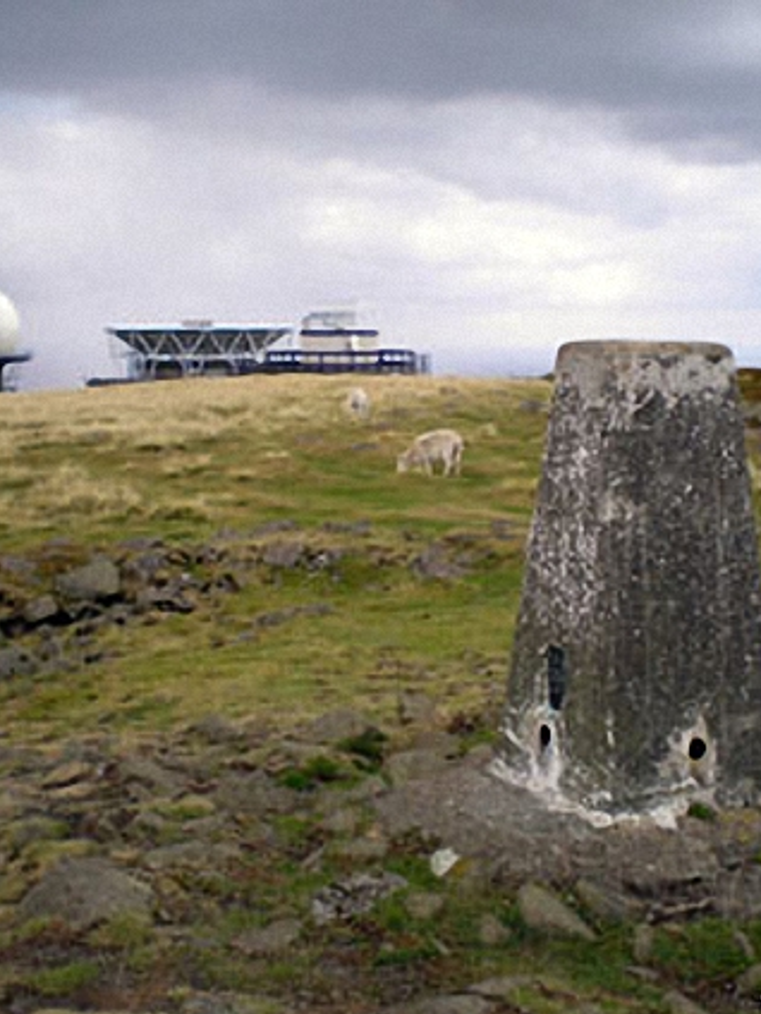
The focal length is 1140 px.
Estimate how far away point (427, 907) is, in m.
8.77
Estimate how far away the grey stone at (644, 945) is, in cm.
821.9
